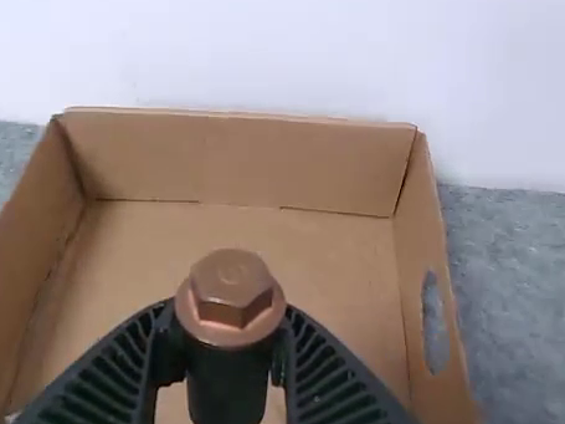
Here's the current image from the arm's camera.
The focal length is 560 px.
Give an estimate of the distance between pixel (237, 207) and pixel (22, 137). (in metres) Reply in plain English.
Around 0.161 meters, point to point.

How much more depth does pixel (22, 137) have than pixel (255, 177) in metres? Reply in plain English.
0.061 meters, approximately.

Let me check the distance from pixel (293, 325) to pixel (255, 177). (in metres) Reply in plain English.
About 0.197 meters apart.

